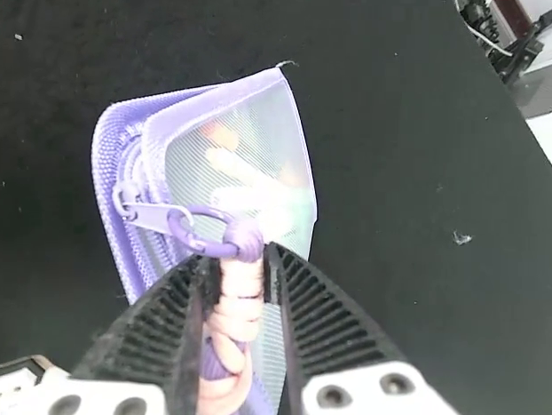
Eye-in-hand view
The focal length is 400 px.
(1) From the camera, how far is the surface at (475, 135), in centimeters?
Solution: 42.2
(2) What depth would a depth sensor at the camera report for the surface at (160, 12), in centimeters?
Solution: 29.2
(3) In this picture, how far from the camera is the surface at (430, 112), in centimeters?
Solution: 39.7
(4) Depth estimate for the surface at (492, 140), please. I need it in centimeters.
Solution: 43.2
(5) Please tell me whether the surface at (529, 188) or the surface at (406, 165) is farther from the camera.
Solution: surface at (529, 188)
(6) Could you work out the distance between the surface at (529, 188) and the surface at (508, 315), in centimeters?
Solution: 14.0
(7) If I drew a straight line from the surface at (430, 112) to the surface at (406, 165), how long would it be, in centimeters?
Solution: 6.3
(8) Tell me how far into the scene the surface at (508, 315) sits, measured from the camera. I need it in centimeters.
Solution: 42.7
